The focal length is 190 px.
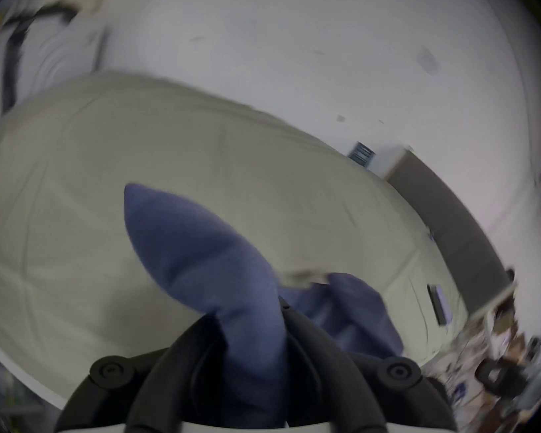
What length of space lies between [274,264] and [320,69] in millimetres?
1089

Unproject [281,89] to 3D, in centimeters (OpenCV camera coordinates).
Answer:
(7.1, -71.6, 90.9)

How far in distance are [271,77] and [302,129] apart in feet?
1.210

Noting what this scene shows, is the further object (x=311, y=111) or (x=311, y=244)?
(x=311, y=111)

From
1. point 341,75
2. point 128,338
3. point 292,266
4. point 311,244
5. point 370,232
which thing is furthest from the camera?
point 341,75

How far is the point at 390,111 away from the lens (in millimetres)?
988

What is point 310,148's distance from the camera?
80.2 centimetres

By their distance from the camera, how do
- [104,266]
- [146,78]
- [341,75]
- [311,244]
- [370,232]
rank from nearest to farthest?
[104,266] → [311,244] → [370,232] → [146,78] → [341,75]

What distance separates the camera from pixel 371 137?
1128 mm

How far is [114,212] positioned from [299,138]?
82.7 cm

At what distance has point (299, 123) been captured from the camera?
3.461ft

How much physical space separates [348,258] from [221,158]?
0.363 meters

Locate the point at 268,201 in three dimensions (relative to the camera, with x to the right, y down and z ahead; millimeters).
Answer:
(-4, -31, 385)

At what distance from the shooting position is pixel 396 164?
1189 mm

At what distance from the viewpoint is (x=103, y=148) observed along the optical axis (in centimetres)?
26.2

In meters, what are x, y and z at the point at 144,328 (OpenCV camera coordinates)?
(-0.129, 0.120, 0.145)

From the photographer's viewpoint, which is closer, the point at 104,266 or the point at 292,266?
the point at 104,266

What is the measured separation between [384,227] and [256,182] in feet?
1.619

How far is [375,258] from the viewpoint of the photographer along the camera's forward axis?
1.429 ft

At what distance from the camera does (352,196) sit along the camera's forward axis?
630mm

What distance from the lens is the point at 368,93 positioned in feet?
3.005

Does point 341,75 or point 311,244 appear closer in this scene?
point 311,244

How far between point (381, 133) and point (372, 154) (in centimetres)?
17.3
